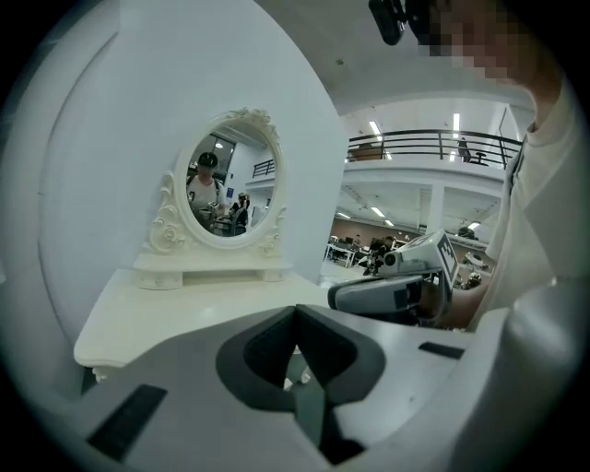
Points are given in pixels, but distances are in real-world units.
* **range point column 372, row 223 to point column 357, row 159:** 264.2 cm
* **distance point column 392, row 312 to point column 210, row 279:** 67.5 cm
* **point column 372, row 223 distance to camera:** 480.9 cm
